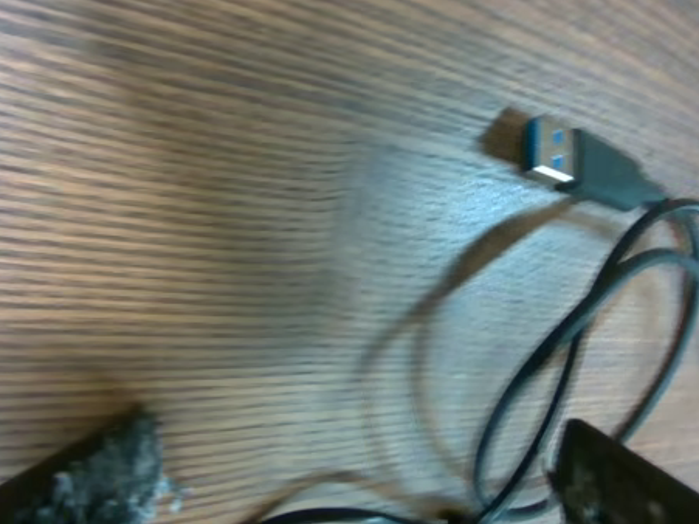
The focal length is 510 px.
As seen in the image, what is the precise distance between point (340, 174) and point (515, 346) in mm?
78

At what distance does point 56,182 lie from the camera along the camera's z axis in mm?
76

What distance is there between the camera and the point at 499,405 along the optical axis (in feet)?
0.481

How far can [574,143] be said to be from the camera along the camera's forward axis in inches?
4.59

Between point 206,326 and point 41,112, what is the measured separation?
0.045 metres

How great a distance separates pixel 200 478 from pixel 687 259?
6.20 inches

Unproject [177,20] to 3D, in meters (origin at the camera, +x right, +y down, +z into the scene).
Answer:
(-0.026, -0.036, 0.076)

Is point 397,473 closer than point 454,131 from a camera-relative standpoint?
No

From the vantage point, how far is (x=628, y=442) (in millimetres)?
199

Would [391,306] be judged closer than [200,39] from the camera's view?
No

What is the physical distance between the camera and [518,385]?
146 millimetres

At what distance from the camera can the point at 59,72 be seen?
0.072m

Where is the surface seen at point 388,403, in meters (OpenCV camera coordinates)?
(0.010, 0.036, 0.127)

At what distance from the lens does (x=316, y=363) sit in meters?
0.112

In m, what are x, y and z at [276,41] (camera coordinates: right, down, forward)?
(-0.012, -0.036, 0.083)

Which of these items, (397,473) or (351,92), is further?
(397,473)

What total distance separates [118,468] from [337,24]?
83mm

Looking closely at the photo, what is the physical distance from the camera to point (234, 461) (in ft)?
0.365

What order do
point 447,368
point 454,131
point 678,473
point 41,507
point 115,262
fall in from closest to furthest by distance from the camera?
point 41,507 < point 115,262 < point 454,131 < point 447,368 < point 678,473

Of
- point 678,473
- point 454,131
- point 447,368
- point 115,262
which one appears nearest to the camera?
point 115,262

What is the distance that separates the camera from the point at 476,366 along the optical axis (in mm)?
137

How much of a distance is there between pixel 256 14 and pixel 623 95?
0.095 m
